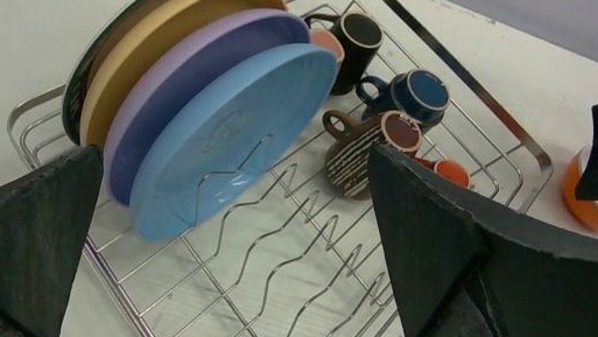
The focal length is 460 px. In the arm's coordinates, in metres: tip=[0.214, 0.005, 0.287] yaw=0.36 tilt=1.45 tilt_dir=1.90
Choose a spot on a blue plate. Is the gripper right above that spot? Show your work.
Blue plate: pixel (273, 92)
Going straight down, the gripper lands at: (142, 318)
Gap right in the picture: about 0.069 m
Gap up in the picture: about 0.148 m
Picture right, in the arm's axes = (cos(yaw), sin(yaw)) = (cos(0.36), sin(0.36)) = (0.936, 0.352)
Picture up, in the arm's axes = (-sin(yaw), cos(yaw)) = (-0.352, 0.936)
Move = gap right * picture right + gap up * picture up = 0.069 * (0.936, 0.352) + 0.148 * (-0.352, 0.936) = (0.012, 0.163) m
Goal = tip + move = (0.214, 0.005) + (0.012, 0.163) = (0.226, 0.168) m
Length of the move = sqrt(0.012^2 + 0.163^2) = 0.163 m
Lined up (within 0.02 m)? 0.163 >= 0.02, so no
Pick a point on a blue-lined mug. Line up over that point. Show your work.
Blue-lined mug: pixel (415, 92)
Going straight down, the gripper lands at: (142, 318)
Gap right in the picture: about 0.225 m
Gap up in the picture: about 0.197 m
Picture right, in the arm's axes = (cos(yaw), sin(yaw)) = (cos(0.36), sin(0.36)) = (0.936, 0.352)
Picture up, in the arm's axes = (-sin(yaw), cos(yaw)) = (-0.352, 0.936)
Move = gap right * picture right + gap up * picture up = 0.225 * (0.936, 0.352) + 0.197 * (-0.352, 0.936) = (0.141, 0.264) m
Goal = tip + move = (0.214, 0.005) + (0.141, 0.264) = (0.355, 0.269) m
Length of the move = sqrt(0.141^2 + 0.264^2) = 0.299 m
Lined up to begin with (within 0.02 m)? 0.299 >= 0.02, so no
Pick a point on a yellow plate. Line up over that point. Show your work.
Yellow plate: pixel (197, 7)
Going straight down, the gripper lands at: (142, 318)
Gap right in the picture: about -0.008 m, after correcting for the viewing angle (in raw pixels, the point is right of the landing spot)
Gap up in the picture: about 0.145 m
Picture right, in the arm's axes = (cos(yaw), sin(yaw)) = (cos(0.36), sin(0.36)) = (0.936, 0.352)
Picture up, in the arm's axes = (-sin(yaw), cos(yaw)) = (-0.352, 0.936)
Move = gap right * picture right + gap up * picture up = -0.008 * (0.936, 0.352) + 0.145 * (-0.352, 0.936) = (-0.059, 0.133) m
Goal = tip + move = (0.214, 0.005) + (-0.059, 0.133) = (0.155, 0.138) m
Length of the move = sqrt((-0.059)^2 + 0.133^2) = 0.145 m
Lined up to begin with (within 0.02 m)? 0.145 >= 0.02, so no
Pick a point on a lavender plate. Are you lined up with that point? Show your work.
Lavender plate: pixel (233, 39)
Going straight down, the gripper lands at: (142, 318)
Gap right in the picture: about 0.018 m
Gap up in the picture: about 0.133 m
Picture right, in the arm's axes = (cos(yaw), sin(yaw)) = (cos(0.36), sin(0.36)) = (0.936, 0.352)
Picture up, in the arm's axes = (-sin(yaw), cos(yaw)) = (-0.352, 0.936)
Move = gap right * picture right + gap up * picture up = 0.018 * (0.936, 0.352) + 0.133 * (-0.352, 0.936) = (-0.030, 0.131) m
Goal = tip + move = (0.214, 0.005) + (-0.030, 0.131) = (0.184, 0.136) m
Length of the move = sqrt((-0.030)^2 + 0.131^2) = 0.134 m
Lined up (within 0.02 m)? 0.134 >= 0.02, so no
